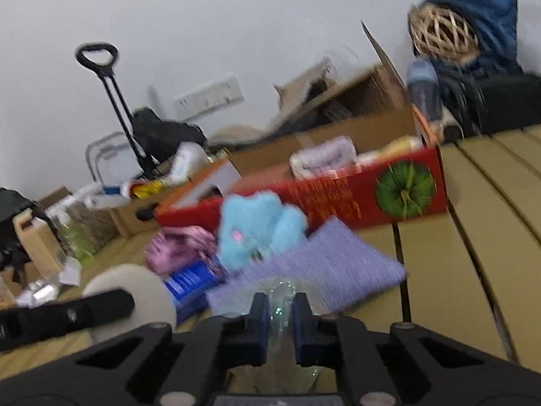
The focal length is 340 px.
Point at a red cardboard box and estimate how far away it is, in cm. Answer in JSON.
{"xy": [402, 188], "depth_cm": 29.8}
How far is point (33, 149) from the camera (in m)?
1.335
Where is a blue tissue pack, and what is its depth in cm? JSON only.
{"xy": [188, 286], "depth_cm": 29.8}
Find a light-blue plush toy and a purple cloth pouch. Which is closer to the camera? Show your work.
Light-blue plush toy: pixel (256, 228), depth ~ 29.2 cm
Purple cloth pouch: pixel (173, 248), depth ~ 34.2 cm
Compare the depths: 29.2 < 34.2
Closer to the camera: light-blue plush toy
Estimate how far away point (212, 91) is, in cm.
109.2
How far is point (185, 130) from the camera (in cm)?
97.4
